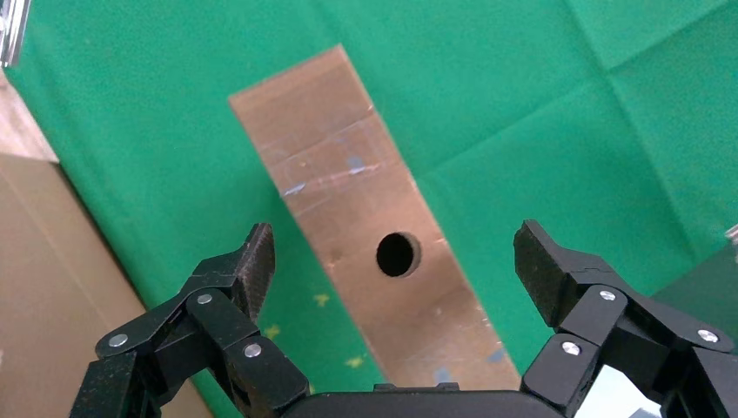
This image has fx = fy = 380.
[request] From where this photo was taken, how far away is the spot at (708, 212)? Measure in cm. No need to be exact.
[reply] 48 cm
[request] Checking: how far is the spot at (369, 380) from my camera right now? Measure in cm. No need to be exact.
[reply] 42 cm
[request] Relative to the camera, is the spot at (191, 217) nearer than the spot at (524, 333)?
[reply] yes
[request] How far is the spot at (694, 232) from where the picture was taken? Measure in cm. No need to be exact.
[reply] 48 cm
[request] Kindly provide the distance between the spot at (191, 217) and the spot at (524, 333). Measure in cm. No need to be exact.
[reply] 39 cm
